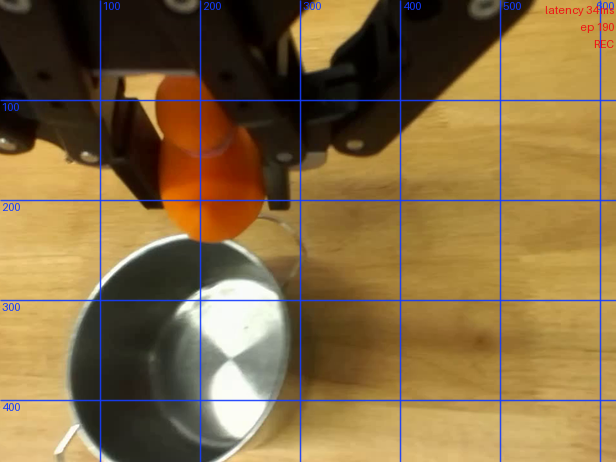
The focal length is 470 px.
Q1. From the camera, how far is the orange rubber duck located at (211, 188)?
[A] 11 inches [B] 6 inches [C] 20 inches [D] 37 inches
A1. [B]

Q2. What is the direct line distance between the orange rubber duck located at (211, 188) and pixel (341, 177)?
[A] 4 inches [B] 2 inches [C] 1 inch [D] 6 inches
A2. [D]

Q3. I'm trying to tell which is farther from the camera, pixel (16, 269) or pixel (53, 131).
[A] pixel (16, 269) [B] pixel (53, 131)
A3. [A]

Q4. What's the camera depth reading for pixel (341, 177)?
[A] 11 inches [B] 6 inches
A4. [A]

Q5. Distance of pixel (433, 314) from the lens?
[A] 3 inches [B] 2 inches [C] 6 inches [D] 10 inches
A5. [D]

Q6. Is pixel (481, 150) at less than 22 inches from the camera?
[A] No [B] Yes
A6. [B]

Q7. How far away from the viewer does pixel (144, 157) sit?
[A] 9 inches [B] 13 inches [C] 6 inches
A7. [C]

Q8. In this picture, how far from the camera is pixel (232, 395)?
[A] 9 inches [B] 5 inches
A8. [A]

